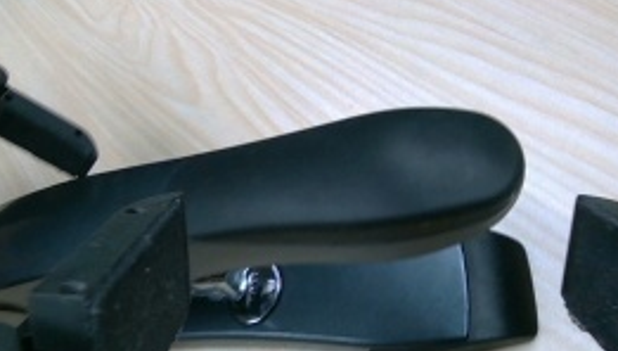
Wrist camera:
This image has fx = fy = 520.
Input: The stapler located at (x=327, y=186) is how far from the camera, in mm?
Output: Roughly 125 mm from the viewpoint.
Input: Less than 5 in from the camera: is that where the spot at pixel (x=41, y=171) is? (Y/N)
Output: N.
